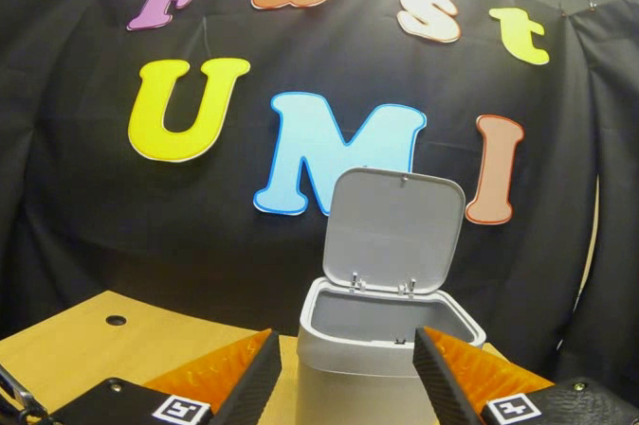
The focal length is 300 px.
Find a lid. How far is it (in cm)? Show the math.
Pixel: (396, 208)
Endpoints: (328, 223), (456, 239)
Span in the image = √((456 − 328)² + (239 − 223)²) = 129 px
Real span ≈ 19.1 cm
Depth = focal length × real span ÷ span in the image = 300 × 19.1 ÷ 129 = 44.4 cm
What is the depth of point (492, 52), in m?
0.673
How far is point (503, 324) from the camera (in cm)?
72.0
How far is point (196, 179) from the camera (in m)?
0.616
